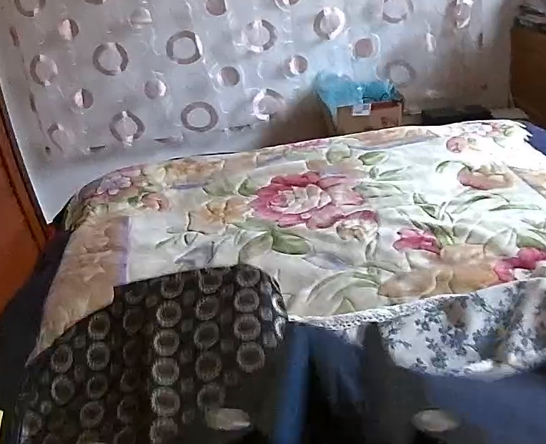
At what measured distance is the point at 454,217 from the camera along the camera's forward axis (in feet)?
2.88

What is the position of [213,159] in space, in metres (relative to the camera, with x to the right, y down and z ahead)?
(-0.175, -0.181, 1.268)

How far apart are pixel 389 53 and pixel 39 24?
1.53 metres

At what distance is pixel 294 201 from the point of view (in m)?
1.02

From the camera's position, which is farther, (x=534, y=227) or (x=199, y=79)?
(x=199, y=79)

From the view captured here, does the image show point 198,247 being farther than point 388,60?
No

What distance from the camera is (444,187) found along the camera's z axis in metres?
0.99

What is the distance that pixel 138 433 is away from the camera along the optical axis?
18.5 cm

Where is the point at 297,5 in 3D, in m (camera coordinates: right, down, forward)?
(0.080, -0.893, 1.670)

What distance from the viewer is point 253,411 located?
81mm

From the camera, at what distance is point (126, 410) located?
0.20m

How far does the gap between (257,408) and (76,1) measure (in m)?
1.92

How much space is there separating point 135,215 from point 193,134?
0.95 m

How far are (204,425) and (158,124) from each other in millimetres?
1897

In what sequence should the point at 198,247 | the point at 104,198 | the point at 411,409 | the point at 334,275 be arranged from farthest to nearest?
the point at 104,198
the point at 198,247
the point at 334,275
the point at 411,409

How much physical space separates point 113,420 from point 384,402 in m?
0.16

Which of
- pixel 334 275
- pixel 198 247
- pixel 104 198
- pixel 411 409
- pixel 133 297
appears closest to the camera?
pixel 411 409

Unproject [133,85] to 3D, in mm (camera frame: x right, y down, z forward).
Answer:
(-605, -573, 1753)

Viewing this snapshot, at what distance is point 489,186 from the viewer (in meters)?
0.96

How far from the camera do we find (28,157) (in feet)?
6.05

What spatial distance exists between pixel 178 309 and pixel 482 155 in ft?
3.57

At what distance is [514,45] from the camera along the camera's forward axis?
1.76 meters
